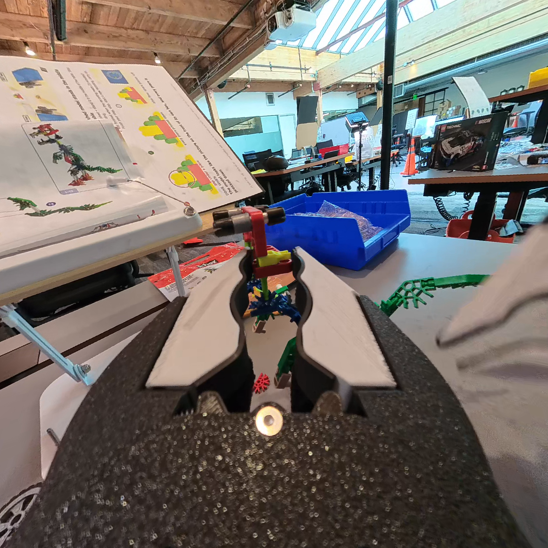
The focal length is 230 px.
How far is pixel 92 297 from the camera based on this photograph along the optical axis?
124.3cm

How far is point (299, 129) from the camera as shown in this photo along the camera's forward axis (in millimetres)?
2399

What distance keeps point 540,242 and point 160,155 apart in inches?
13.51

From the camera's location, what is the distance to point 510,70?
448.2 cm

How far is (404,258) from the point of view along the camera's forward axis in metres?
0.435

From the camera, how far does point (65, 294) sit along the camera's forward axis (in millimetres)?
1122

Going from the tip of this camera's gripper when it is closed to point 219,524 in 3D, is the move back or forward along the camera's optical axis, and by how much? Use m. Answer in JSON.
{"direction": "back", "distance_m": 0.114}

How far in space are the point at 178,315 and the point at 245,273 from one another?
4.0cm

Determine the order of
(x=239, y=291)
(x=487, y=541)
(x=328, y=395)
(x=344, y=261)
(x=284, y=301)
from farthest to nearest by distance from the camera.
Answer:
(x=344, y=261)
(x=284, y=301)
(x=239, y=291)
(x=328, y=395)
(x=487, y=541)

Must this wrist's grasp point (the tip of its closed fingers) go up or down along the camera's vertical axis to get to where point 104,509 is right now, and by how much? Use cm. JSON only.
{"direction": "down", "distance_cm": 5.6}

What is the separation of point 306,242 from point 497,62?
7262 millimetres

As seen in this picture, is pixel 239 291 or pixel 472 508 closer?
pixel 472 508

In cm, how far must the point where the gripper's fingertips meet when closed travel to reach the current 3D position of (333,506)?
12.5

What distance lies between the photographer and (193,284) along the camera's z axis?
486 millimetres

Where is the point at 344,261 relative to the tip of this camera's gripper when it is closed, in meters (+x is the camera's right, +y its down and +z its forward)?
(0.133, -0.009, 0.279)

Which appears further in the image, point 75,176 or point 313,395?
point 75,176

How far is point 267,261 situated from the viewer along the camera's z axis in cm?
12.8

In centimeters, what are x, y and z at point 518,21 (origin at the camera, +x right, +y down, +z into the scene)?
(448.0, -463.2, 421.9)

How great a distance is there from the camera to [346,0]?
4.901 m

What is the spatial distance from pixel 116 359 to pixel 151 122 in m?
0.350

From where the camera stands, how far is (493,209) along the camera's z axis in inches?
47.71

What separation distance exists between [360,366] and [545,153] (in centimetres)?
179.4

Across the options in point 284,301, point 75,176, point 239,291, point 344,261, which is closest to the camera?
point 239,291

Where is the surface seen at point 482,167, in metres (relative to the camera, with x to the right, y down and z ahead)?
(1.106, -0.564, 1.219)

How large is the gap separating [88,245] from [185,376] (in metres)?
0.188

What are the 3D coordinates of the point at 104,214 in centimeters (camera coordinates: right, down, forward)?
(-15.3, -5.4, 20.9)

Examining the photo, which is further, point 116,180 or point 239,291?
point 116,180
